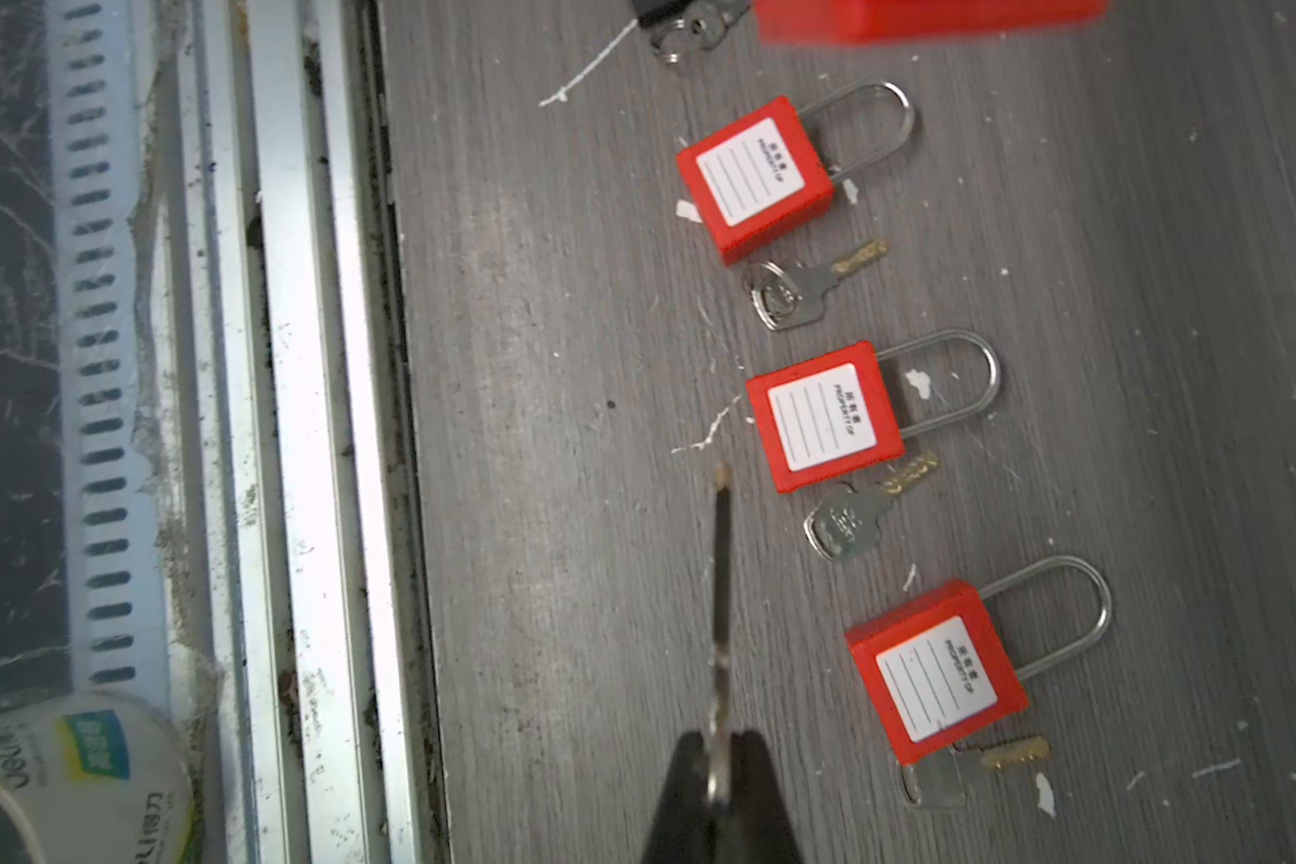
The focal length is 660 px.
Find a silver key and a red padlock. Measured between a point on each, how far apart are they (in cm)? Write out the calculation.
Silver key: pixel (941, 779), depth ≈ 22.7 cm
Red padlock: pixel (758, 177), depth ≈ 23.4 cm
Difference across the image ≈ 20.5 cm
Depth difference = 23.4 - 22.7 = 0.7 cm
Straight-line distance = √(difference across the image² + depth difference²) = √(20.5² + 0.7²) = 20.5 cm
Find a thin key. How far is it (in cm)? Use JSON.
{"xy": [843, 525], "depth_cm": 23.8}
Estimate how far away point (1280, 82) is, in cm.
24.3
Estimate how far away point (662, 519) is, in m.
0.244
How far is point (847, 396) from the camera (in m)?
0.224
